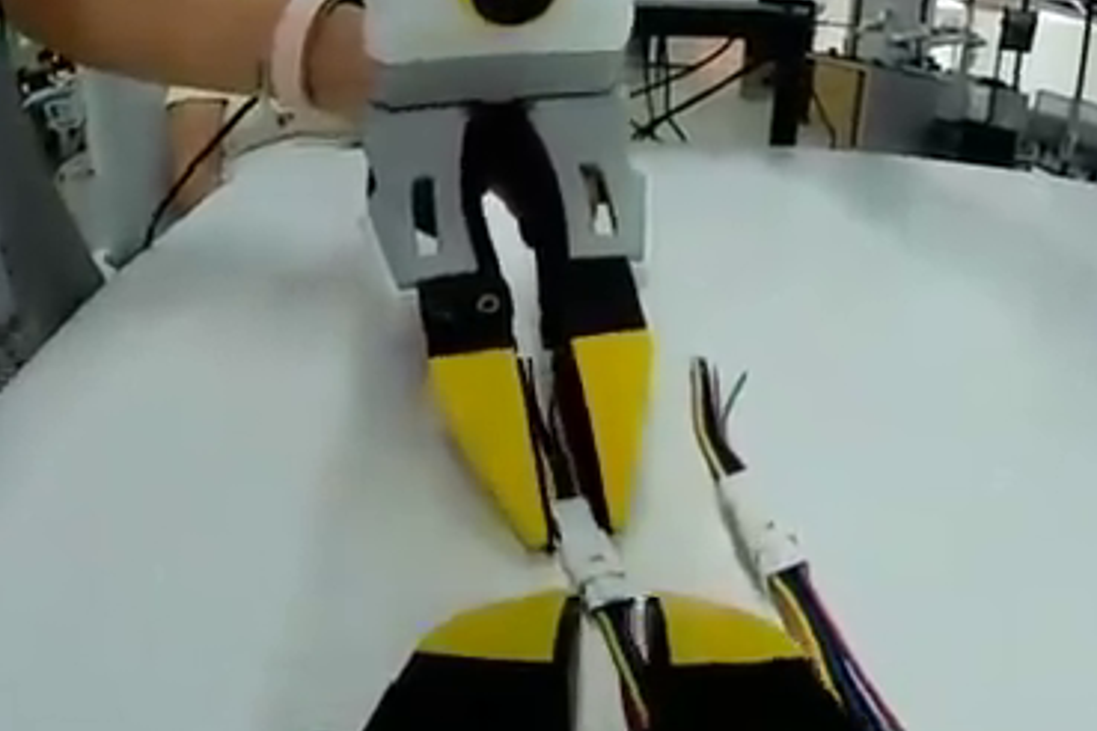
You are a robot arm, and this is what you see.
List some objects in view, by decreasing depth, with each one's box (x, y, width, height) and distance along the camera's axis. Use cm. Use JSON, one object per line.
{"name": "gray mesh chair", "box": [987, 86, 45, 51], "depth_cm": 442.0}
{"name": "black desk", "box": [928, 119, 92, 50], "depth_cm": 430.1}
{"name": "computer monitor", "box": [999, 9, 39, 44], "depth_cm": 353.3}

